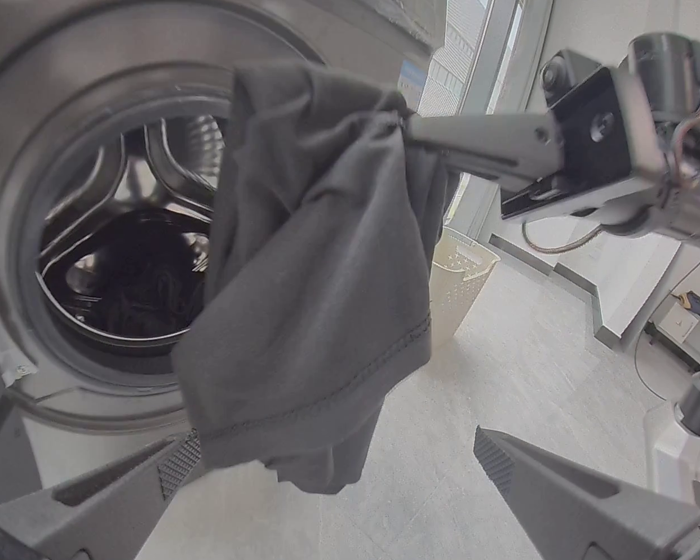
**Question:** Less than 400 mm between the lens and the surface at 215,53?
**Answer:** yes

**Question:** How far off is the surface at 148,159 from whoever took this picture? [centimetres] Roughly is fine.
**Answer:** Approximately 39 cm.

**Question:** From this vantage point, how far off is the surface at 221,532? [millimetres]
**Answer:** Depth: 386 mm.

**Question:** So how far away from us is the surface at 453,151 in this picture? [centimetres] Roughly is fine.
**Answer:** Roughly 12 cm.

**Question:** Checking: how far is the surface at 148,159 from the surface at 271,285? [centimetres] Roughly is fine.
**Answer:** 45 cm

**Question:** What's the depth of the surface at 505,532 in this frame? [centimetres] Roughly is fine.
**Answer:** The camera is 49 cm from the surface at 505,532.

